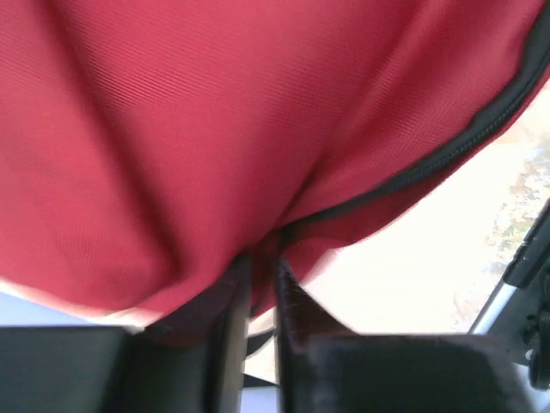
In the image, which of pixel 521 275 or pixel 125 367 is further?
pixel 521 275

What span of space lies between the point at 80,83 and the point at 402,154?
0.137 meters

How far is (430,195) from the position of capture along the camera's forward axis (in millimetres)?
257

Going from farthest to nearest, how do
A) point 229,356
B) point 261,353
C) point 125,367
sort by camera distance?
point 261,353, point 229,356, point 125,367

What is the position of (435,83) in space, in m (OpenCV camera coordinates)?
(0.065, -0.053, 0.141)

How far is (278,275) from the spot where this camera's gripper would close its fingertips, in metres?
0.031

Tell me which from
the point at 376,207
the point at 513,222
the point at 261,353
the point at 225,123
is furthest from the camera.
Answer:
the point at 261,353

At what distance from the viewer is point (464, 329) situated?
0.989 feet

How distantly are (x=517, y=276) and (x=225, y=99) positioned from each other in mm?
271

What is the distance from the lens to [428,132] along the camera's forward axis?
0.148 meters

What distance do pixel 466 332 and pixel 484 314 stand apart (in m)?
0.025

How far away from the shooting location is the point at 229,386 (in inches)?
3.50

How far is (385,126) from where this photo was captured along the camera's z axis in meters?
0.144

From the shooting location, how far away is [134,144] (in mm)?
139

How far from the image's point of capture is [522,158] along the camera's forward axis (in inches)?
9.10

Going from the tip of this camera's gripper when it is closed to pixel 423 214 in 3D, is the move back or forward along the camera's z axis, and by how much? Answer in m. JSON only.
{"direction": "forward", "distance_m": 0.116}

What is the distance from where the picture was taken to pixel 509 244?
258 mm

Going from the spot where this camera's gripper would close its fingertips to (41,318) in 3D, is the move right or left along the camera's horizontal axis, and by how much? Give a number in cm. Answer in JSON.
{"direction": "left", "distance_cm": 31.2}

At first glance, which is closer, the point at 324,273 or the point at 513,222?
the point at 513,222

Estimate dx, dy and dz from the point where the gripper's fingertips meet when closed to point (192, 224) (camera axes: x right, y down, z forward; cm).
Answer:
(-3.1, -1.8, 0.3)

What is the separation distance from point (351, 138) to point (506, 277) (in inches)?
8.45

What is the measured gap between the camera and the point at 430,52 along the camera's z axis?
135 mm

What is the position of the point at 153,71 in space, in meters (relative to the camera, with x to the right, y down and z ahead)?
(-0.047, -0.050, 0.122)

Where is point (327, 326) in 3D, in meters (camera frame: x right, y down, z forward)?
(0.011, 0.027, 0.077)

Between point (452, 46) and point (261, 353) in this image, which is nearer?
point (452, 46)

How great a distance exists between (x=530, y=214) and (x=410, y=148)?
16.2 cm
